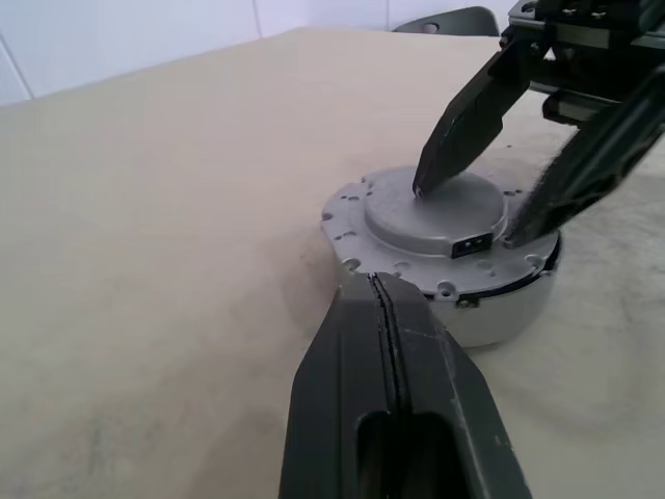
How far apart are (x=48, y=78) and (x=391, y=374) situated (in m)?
0.654

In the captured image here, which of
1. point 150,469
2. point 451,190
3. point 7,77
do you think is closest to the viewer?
point 150,469

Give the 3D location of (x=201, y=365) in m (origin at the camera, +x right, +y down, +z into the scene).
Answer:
(-0.050, 0.042, 0.155)

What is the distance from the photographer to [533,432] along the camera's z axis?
0.119m

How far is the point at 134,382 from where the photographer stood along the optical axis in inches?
5.93

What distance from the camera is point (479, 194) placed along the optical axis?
0.549 ft

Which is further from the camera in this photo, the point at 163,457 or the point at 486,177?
the point at 486,177

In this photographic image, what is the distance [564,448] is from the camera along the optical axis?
4.52 inches

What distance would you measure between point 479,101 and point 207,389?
0.158 m

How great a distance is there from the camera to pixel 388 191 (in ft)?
0.578

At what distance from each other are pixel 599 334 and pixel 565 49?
0.356 ft

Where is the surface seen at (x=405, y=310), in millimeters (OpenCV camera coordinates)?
(13, 10, 74)

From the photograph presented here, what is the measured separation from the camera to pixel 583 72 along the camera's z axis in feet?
0.513

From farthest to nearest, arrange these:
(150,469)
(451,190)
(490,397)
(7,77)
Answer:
1. (7,77)
2. (451,190)
3. (150,469)
4. (490,397)

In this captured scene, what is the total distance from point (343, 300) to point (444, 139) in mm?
114

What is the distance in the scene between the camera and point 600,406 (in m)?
0.124

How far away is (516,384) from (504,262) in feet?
0.132

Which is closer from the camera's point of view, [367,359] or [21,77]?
[367,359]

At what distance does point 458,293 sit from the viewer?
0.132m

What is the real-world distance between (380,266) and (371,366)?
3.37 inches

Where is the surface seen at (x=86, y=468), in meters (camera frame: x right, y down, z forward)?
(-0.076, 0.066, 0.126)

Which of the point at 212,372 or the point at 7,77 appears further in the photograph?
the point at 7,77

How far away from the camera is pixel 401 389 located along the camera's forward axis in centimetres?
6.0
